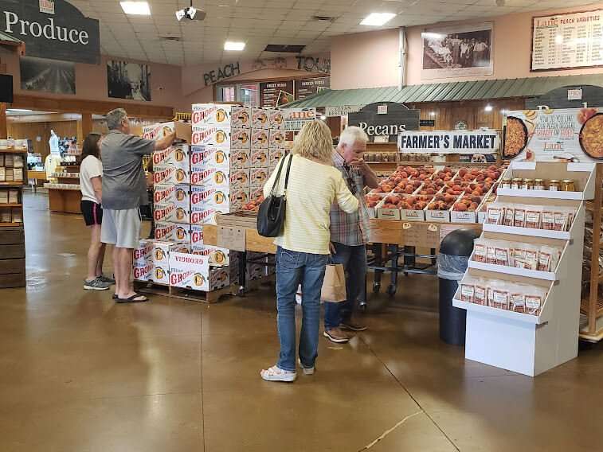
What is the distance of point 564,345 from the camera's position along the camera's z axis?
4100 mm

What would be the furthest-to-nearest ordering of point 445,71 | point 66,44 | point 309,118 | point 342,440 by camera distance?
point 445,71
point 309,118
point 66,44
point 342,440

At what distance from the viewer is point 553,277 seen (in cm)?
380

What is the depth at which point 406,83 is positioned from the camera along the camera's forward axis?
13.2 metres

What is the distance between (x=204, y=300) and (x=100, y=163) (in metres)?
1.89

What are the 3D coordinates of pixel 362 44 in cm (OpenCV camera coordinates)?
(143, -422, 1392)

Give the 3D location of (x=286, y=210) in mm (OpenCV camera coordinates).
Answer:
(-88, -91, 3494)

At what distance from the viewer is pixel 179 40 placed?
14.9 m

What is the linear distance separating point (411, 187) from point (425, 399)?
2.59m

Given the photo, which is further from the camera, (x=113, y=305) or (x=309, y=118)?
(x=309, y=118)

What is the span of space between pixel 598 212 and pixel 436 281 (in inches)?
109

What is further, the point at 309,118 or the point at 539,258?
the point at 309,118

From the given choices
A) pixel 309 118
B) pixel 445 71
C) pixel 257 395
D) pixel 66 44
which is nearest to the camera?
pixel 257 395

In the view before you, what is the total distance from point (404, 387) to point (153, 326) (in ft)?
7.33

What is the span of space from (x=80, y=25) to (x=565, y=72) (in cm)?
913

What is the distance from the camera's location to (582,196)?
4010 millimetres

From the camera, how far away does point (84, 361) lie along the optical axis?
13.4 ft

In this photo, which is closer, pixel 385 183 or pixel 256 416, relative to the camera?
pixel 256 416

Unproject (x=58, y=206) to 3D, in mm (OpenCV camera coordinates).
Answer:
(-5945, -477, 14637)

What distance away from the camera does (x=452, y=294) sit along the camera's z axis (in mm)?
4495

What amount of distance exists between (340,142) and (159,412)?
2.18 m

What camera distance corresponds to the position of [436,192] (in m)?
5.47

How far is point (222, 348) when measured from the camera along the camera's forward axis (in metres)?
4.36
